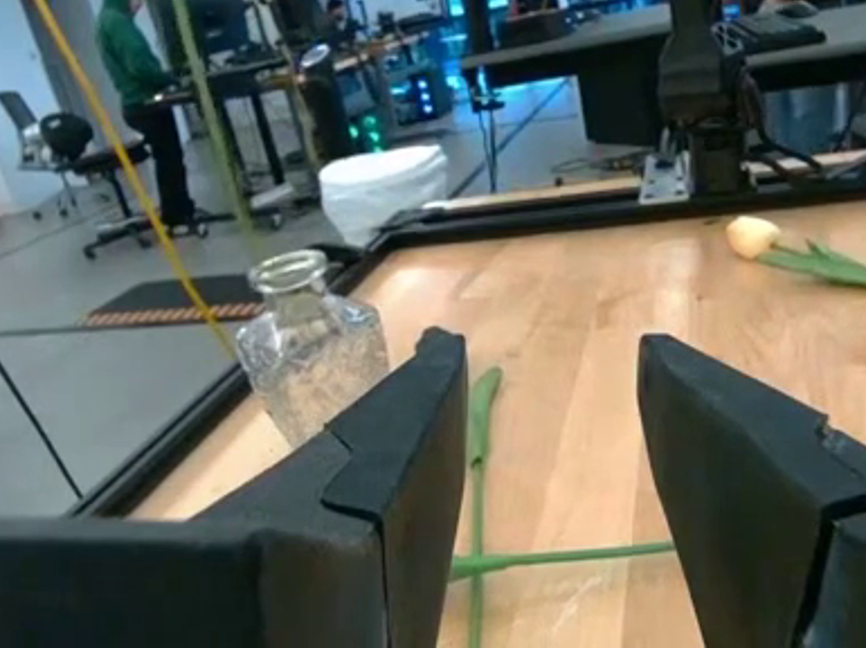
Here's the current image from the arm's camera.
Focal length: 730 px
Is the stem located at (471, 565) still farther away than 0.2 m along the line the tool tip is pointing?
no
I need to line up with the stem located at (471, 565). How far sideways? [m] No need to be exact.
left: 0.02 m
